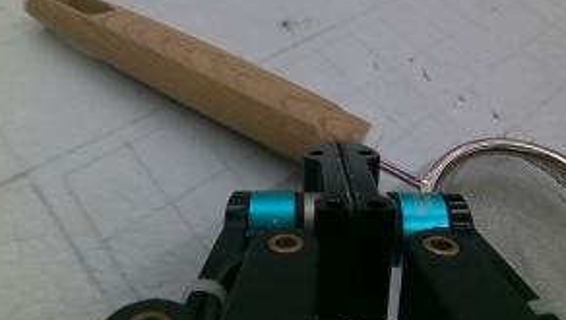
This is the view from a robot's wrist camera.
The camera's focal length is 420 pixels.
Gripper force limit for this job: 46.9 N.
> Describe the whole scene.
A strainer with a wooden handle and a metal mesh lies on a whitish surface marked with faint lines and a few dark specks. A black gripper with two blue cylindrical parts reaches in from the bottom of the view, its jaws together near the end of the handle.
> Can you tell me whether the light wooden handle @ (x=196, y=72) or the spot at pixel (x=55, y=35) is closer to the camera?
light wooden handle @ (x=196, y=72)
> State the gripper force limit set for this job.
46.9 N
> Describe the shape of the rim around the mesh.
The rim is curved, like part of a circle.
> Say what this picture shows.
A black gripper with bright blue parts is in front of a wooden-handled mesh strainer lying on a pale surface.
